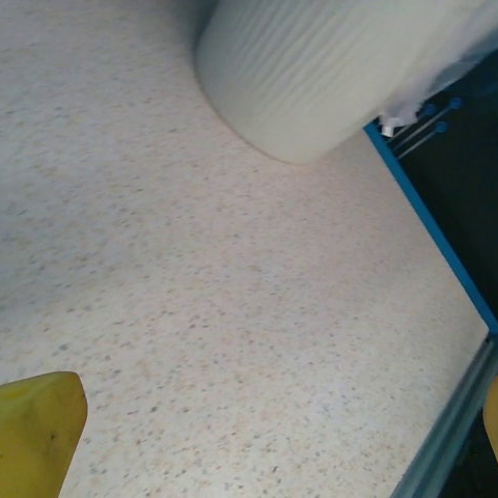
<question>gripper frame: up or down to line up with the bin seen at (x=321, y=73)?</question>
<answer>up</answer>
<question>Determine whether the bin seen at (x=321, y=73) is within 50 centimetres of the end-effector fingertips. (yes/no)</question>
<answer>yes</answer>
